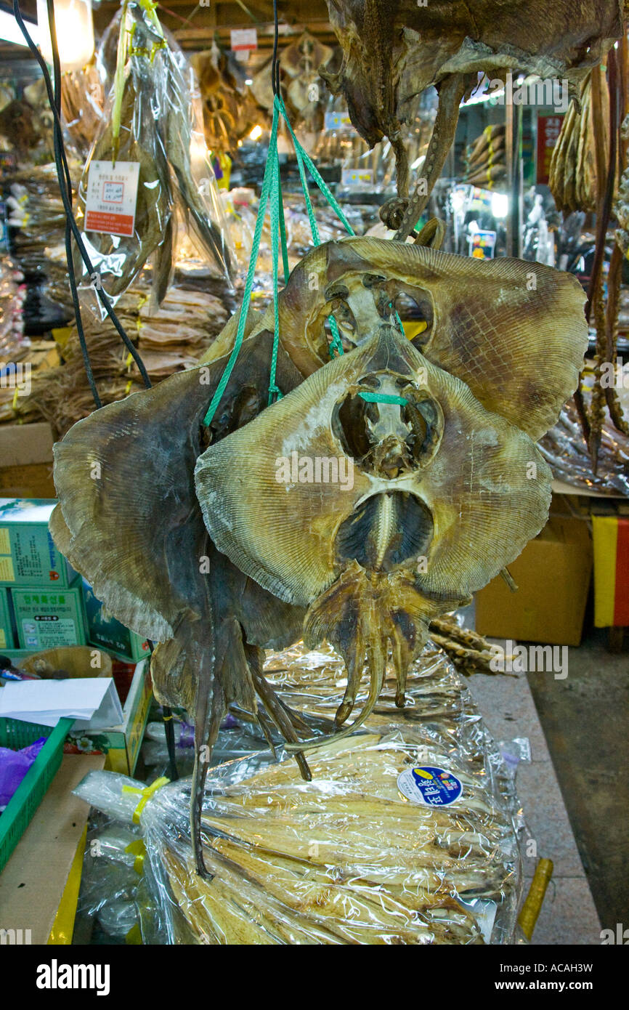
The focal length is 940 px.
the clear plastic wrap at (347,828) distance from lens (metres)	1.12
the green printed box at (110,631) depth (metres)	1.45
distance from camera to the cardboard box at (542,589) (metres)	2.22
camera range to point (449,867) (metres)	1.09
